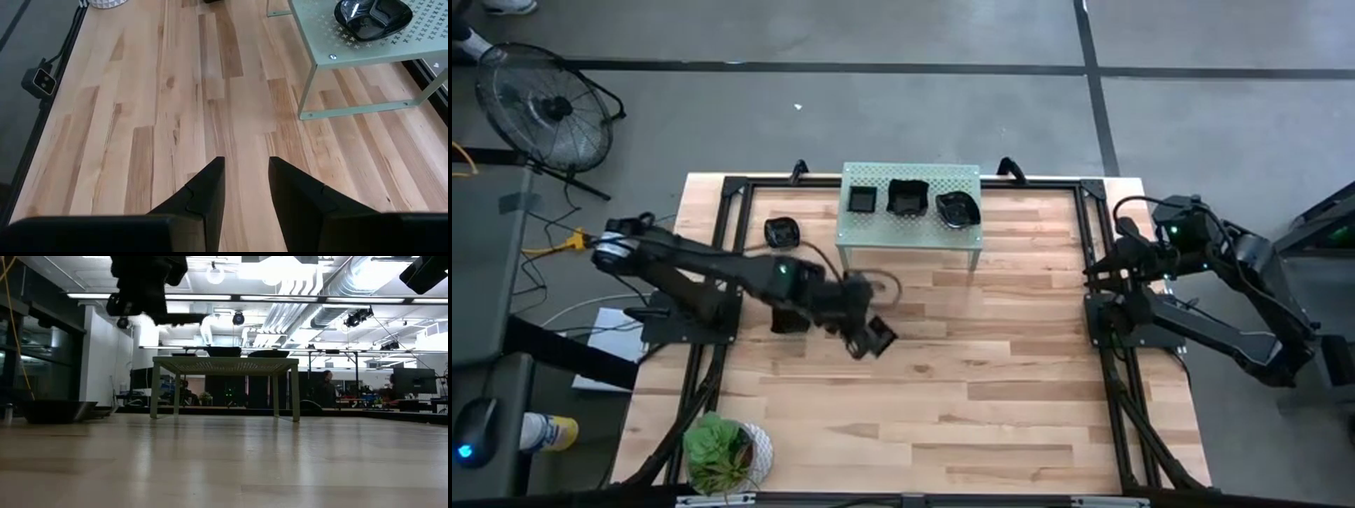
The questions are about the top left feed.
> Along the approach direction, how far must the gripper still advance to reach the rounder plate @ 373,17?
A) 224 millimeters
B) 140 millimeters
A) 224 millimeters
> Is the rounder plate @ 373,17 on the left or right of the gripper as seen in the photo?
A) right
B) left
A) right
> Would you say the end effector should go up or down, in its camera view, to point directly at the rounder plate @ 373,17?
A) up
B) down
A) up
